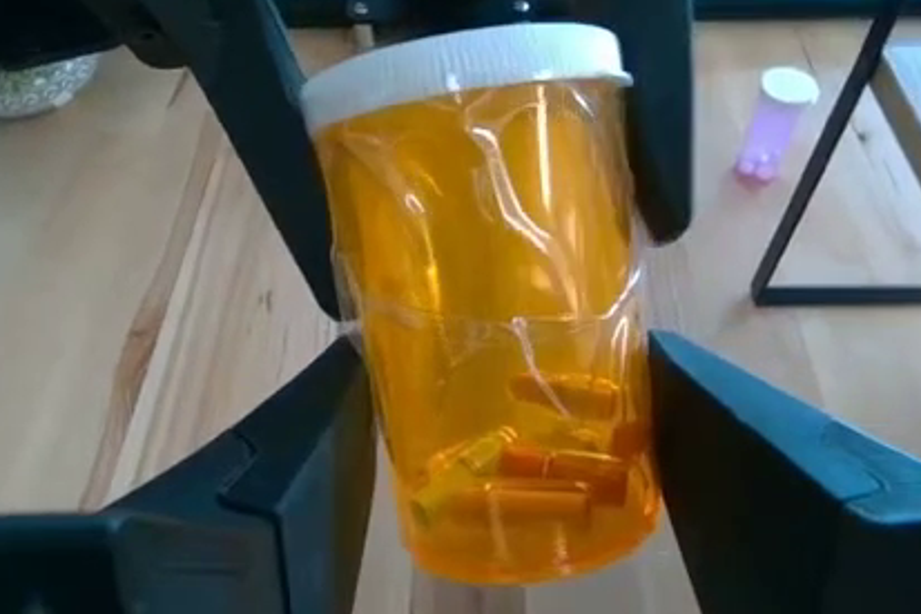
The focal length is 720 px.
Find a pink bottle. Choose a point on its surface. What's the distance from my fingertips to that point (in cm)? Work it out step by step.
Where the fingertips would meet: at (518, 364), depth ≈ 10.9 cm
Pink bottle: at (786, 85), depth ≈ 35.8 cm
Ahead = object depth − fingertip depth = 35.8 − 10.9 = 24.9 cm
Right of the fingertips ≈ 15.8 cm
Down from the fingertips ≈ -9.6 cm
Distance = √(ahead² + right² + down²) = √(24.9² + 15.8² + (-9.6)²) = 31.0 cm
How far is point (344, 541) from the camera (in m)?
0.082
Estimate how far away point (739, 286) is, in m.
0.357
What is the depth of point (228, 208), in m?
0.403
